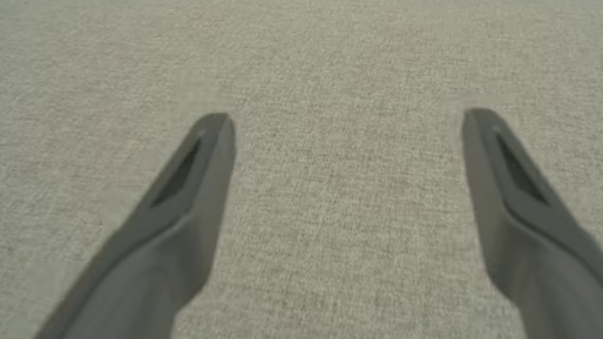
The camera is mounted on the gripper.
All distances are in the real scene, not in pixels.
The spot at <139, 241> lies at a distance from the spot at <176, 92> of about 8 inches.
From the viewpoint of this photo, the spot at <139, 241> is 3 inches away.
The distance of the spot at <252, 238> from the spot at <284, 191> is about 1 inch.
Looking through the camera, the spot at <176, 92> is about 10 inches away.
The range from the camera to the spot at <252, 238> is 8 inches.
